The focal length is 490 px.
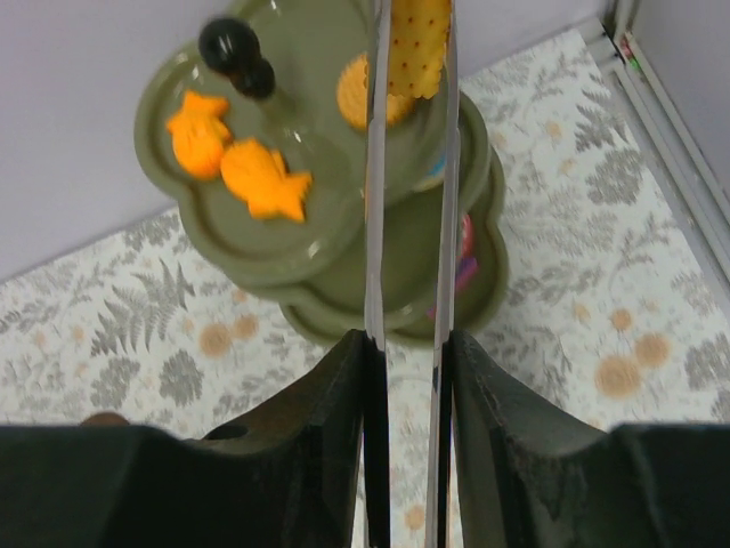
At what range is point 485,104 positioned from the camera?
537mm

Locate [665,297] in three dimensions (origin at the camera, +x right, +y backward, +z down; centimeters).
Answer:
(28.5, -44.1, 2.2)

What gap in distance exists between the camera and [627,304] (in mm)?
450

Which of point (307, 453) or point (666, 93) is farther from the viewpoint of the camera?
point (666, 93)

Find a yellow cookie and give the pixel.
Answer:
[421, 47]

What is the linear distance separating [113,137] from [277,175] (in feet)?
0.967

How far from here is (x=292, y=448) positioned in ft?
0.212

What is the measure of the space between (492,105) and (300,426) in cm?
52.5

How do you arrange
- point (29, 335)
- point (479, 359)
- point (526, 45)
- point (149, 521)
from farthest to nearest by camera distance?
1. point (29, 335)
2. point (526, 45)
3. point (479, 359)
4. point (149, 521)

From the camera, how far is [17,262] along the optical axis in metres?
0.662

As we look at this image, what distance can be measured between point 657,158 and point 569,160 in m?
0.086

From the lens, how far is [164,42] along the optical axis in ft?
1.366

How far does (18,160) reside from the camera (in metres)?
0.495

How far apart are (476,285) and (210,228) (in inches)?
10.94

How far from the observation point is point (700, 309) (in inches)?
16.89

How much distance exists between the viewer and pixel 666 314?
0.438 meters

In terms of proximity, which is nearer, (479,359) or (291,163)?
(479,359)

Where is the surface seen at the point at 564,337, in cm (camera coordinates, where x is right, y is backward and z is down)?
(19.4, -46.3, 6.1)
